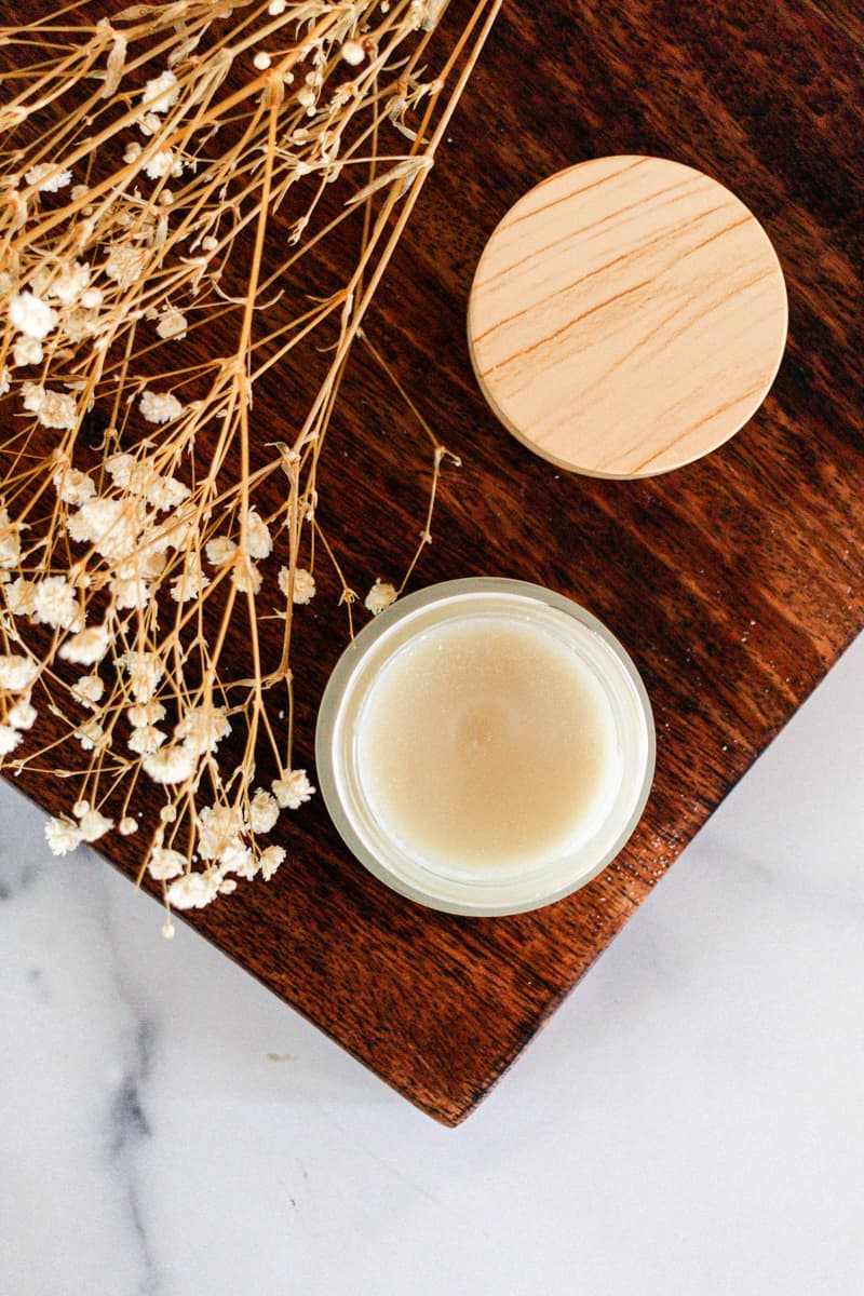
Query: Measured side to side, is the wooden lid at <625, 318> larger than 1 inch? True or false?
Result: true
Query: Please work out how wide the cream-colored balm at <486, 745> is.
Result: 6.2 centimetres
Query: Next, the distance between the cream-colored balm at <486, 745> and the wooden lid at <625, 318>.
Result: 8.2 centimetres
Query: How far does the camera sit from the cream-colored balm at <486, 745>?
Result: 32.8 centimetres
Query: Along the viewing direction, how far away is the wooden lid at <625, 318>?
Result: 32.1 centimetres
